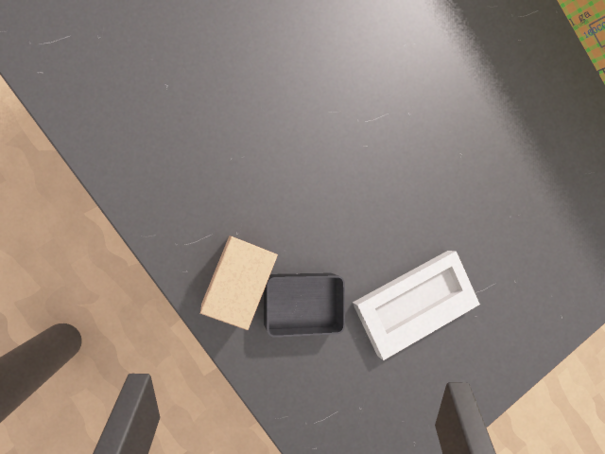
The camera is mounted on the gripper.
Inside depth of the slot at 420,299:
0.011 m
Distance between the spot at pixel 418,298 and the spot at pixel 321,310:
0.106 m
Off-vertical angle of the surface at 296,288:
90 degrees
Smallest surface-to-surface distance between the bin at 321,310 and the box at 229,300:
0.004 m
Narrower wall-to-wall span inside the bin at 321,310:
0.054 m
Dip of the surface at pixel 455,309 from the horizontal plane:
0 degrees
